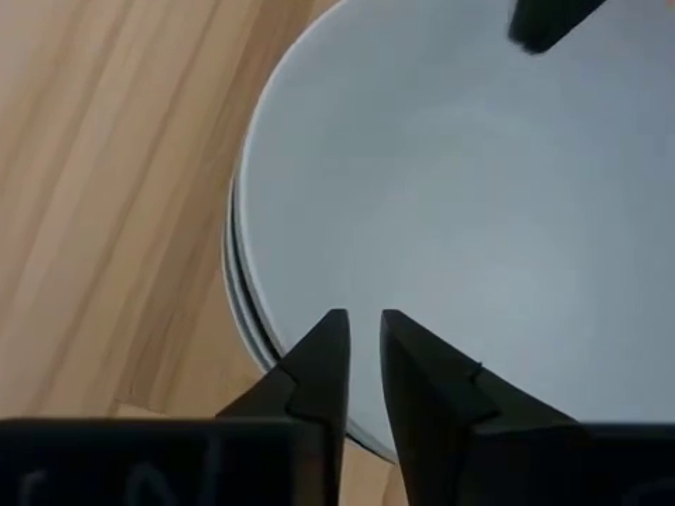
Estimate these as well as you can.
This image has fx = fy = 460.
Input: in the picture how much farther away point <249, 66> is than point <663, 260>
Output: 93 mm.
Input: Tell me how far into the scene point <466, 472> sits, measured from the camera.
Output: Depth: 59 mm.
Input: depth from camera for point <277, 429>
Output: It's 35 mm away.
